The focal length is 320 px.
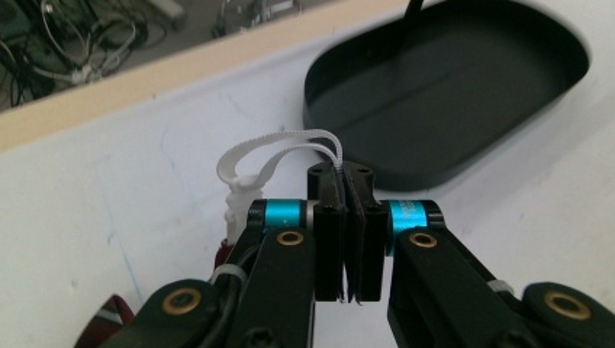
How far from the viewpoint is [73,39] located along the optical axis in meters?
1.226

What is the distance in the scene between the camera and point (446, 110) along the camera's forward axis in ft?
0.951

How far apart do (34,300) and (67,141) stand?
125 mm

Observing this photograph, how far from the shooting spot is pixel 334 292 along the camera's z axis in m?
0.083

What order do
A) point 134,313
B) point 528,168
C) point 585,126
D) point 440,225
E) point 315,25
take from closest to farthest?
point 440,225
point 134,313
point 528,168
point 585,126
point 315,25

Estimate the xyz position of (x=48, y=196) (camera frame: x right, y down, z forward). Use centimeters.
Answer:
(-19.0, 1.7, 22.9)

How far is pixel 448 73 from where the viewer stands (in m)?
0.317

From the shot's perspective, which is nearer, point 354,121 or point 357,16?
point 354,121

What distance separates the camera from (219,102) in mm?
284

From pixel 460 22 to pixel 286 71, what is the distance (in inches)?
8.50

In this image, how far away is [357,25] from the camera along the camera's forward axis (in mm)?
356

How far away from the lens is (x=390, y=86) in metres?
0.304

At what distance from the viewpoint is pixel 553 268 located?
0.707ft

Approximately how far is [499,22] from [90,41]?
144.0 centimetres

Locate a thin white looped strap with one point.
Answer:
(280, 148)

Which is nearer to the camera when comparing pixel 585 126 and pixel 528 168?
pixel 528 168

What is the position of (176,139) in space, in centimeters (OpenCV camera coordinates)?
(-10.9, -2.8, 26.0)

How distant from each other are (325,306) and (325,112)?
0.532 ft
